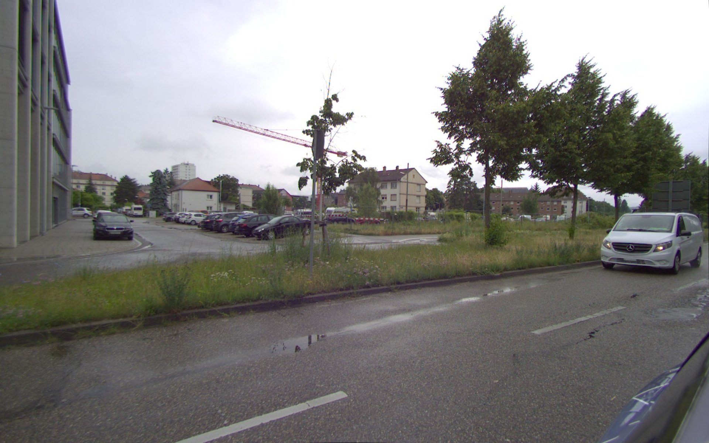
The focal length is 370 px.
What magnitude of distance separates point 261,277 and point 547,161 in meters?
20.8

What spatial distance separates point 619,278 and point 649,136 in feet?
79.3

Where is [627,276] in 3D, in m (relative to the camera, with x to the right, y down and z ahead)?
(7.69, 1.57, 10.13)

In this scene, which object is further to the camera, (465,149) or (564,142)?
(564,142)

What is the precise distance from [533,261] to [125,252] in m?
14.9

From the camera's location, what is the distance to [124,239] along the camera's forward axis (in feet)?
70.3

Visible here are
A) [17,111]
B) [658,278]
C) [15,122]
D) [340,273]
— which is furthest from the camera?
[17,111]

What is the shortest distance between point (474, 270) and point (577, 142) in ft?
55.4

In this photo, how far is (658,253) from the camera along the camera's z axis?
35.1 ft

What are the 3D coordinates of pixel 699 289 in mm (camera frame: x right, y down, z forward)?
(7795, 1549, 8161)

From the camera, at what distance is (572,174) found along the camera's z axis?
21.9 metres

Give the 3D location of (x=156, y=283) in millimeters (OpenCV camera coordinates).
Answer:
(-3204, 1059, 6072)

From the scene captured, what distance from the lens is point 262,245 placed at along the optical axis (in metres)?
9.60

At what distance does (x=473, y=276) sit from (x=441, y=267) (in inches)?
36.0

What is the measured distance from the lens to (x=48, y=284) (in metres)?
6.45

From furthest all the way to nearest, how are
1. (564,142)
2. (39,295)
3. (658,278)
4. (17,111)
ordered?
(564,142), (17,111), (658,278), (39,295)

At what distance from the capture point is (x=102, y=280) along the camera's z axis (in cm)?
686

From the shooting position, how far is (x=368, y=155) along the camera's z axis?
10.6 m

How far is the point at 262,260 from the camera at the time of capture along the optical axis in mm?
8264

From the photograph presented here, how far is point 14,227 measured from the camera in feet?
47.3

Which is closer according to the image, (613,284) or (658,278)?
(613,284)

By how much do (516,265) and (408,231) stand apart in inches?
645

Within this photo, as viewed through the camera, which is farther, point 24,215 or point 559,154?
point 559,154
